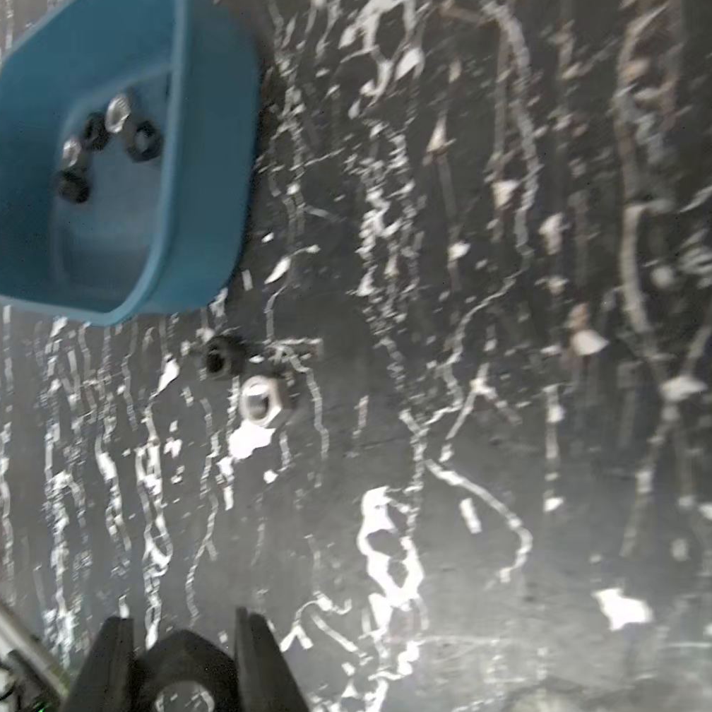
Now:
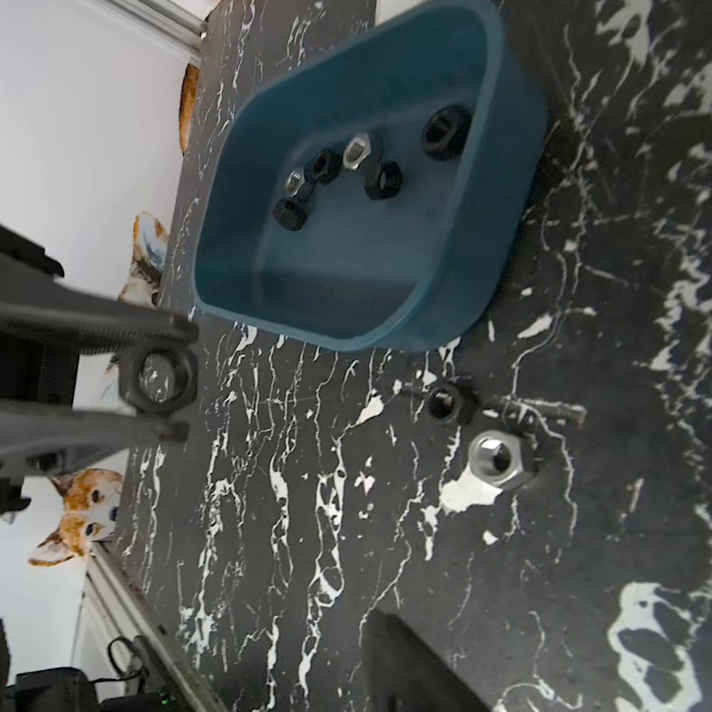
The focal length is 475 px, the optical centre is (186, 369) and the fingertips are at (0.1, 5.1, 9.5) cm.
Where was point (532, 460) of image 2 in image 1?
[289, 397]
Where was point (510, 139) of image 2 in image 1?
[217, 88]
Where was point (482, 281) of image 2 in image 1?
[224, 233]
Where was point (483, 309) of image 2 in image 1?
[235, 260]
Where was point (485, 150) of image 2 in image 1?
[189, 101]
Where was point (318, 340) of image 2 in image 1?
[89, 316]
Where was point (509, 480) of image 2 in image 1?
[273, 420]
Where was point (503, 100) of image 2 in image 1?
[198, 49]
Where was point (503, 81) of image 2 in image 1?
[195, 28]
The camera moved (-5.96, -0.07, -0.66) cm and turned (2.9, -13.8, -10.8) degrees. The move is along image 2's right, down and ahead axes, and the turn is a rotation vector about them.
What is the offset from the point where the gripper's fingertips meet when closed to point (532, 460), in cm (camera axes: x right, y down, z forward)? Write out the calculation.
Match in image 1: (289, 397)
Lens distortion: small
With the camera's turn undone = (289, 397) rotated by (-2.9, 13.8, 10.8) degrees = (408, 457)
Parallax in x = 408 - 532 = -124 px
Pixels from centre = 408 - 186 = 222 px
Depth = (focal length * move right - pixels from centre * move ahead) / parallax = (475 * (-5.96) - 222 * (-0.66)) / (-124) = (-2831 - (-146.52)) / (-124) = -2684.48 / (-124) = 21.6 cm
Right of the camera: about 15.8 cm
Down from the camera: about 3.9 cm
From the fingertips = (right, down, depth) - fingertips = (15.8, 3.9, 21.6) - (0.1, 5.1, 9.5) = (15.7, -1.2, 12.1) cm
Would closing now pinch that exact spot? no
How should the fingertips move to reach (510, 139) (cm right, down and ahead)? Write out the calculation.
Match in image 1: (217, 88)
Lens distortion: small
With the camera's turn undone = (217, 88) rotated by (-2.9, 13.8, 10.8) degrees = (386, 126)
Parallax in x = 386 - 510 = -124 px
Pixels from centre = 386 - 186 = 200 px
Depth = (focal length * move right - pixels from centre * move ahead) / parallax = (475 * (-5.96) - 200 * (-0.66)) / (-124) = (-2831 - (-132)) / (-124) = -2699 / (-124) = 21.8 cm
Right of the camera: about 15.0 cm
Down from the camera: about -9.9 cm
From the fingertips = (right, down, depth) - fingertips = (15.0, -9.9, 21.8) - (0.1, 5.1, 9.5) = (14.9, -15.0, 12.3) cm
Would closing now pinch that exact spot? no
